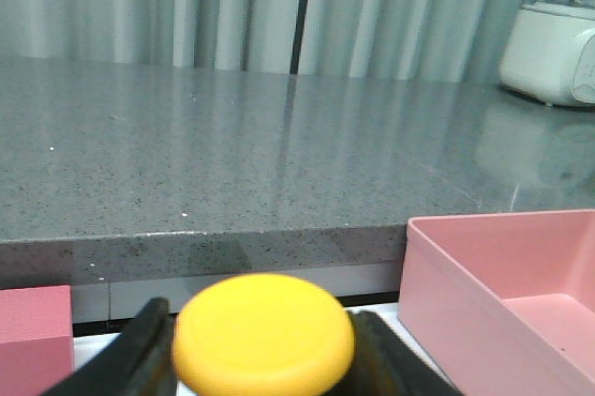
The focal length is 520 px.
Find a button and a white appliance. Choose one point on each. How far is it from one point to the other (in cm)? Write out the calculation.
Button: pixel (263, 344), depth ≈ 10.2 cm
White appliance: pixel (556, 59), depth ≈ 99.3 cm
Offset in the image plane ≈ 63.5 cm
Depth offset = 99.3 - 10.2 = 89.1 cm
Total distance = sqrt(offset in the image plane^2 + depth offset^2) = sqrt(63.5^2 + 89.1^2) = 109.4 cm
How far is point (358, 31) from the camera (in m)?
1.056
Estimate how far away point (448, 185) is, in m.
0.590
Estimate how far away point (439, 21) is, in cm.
114.0
